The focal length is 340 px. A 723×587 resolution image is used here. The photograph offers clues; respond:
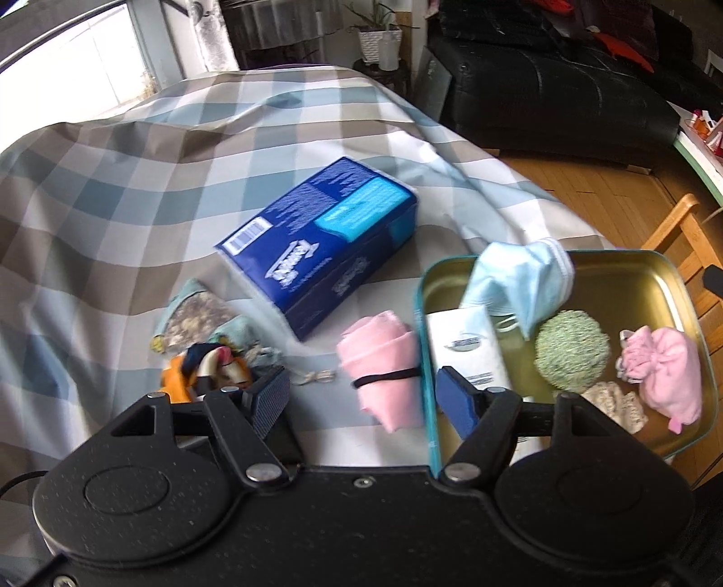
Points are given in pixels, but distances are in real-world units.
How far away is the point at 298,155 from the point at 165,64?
1.118 metres

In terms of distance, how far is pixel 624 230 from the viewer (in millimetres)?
844

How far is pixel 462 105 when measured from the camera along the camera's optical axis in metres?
0.836

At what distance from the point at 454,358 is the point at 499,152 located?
1.041 meters

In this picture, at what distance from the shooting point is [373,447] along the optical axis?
0.232 meters

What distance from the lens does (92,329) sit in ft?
0.874

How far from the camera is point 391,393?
22.2 cm

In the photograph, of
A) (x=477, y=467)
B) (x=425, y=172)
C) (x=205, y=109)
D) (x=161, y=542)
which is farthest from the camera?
(x=205, y=109)

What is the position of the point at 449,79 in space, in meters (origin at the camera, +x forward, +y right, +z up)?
(0.799, 0.246, 0.618)

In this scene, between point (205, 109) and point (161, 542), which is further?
point (205, 109)

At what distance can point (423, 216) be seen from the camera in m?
0.349

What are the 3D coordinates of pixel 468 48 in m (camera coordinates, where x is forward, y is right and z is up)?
(0.764, 0.311, 0.733)

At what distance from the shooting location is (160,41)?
2.694ft

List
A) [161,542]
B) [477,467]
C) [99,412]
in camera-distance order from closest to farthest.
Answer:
[161,542] < [477,467] < [99,412]

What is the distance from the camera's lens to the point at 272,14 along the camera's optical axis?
1.940ft

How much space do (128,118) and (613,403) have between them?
2.765 ft

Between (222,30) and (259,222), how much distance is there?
0.743 m

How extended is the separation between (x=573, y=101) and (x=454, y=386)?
43.02 inches

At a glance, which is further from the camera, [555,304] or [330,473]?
[555,304]

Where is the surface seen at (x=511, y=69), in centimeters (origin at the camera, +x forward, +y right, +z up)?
(73.4, 42.5, 64.6)

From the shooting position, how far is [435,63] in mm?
858

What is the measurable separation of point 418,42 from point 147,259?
112.7 cm

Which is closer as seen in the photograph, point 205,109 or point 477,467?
point 477,467
